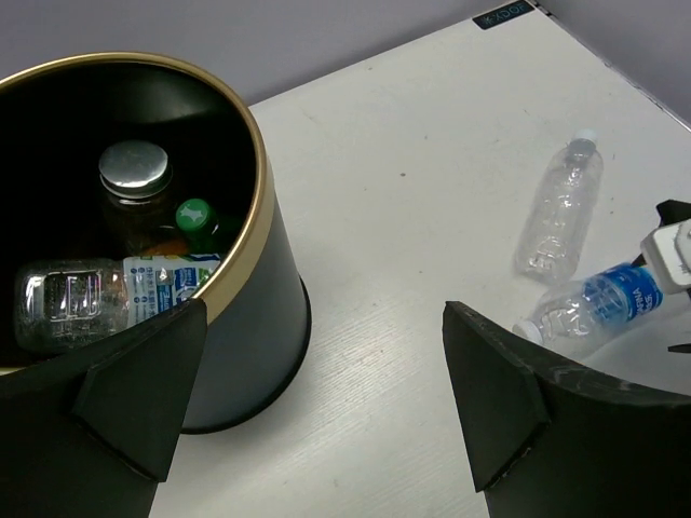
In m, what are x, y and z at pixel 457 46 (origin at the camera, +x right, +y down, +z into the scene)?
(0.191, -0.344, 0.670)

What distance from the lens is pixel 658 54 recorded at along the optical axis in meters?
0.63

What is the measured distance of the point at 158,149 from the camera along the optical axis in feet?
1.11

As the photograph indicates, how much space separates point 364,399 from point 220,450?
153 millimetres

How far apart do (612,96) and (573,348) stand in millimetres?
404

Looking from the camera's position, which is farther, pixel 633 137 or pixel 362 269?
pixel 633 137

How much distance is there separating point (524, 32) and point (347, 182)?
415 millimetres

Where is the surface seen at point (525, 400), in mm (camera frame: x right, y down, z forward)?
(37, 27, 82)

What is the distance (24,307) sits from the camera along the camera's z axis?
27.9cm

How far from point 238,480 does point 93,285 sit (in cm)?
23.9

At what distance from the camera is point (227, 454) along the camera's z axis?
0.42 metres

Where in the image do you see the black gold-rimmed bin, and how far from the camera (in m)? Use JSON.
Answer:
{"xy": [254, 140], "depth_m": 0.255}

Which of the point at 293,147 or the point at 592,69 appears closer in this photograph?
the point at 293,147

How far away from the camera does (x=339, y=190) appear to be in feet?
1.82

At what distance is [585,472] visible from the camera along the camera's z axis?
6.4 centimetres

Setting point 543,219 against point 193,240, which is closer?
point 193,240

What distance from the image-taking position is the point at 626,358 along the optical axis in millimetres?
453

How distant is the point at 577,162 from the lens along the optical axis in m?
0.55
